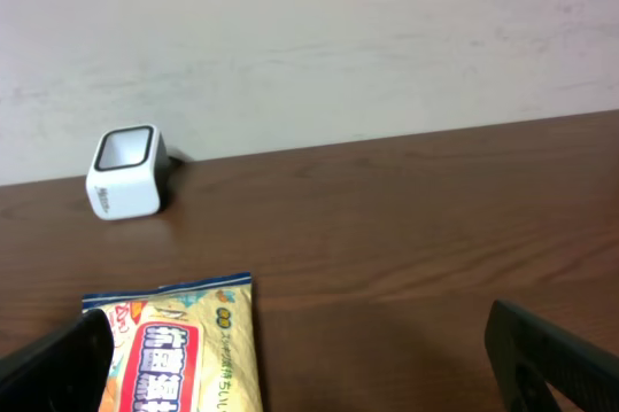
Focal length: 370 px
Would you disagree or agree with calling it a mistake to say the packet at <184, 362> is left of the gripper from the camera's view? disagree
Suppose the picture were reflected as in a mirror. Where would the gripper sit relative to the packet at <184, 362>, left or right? left
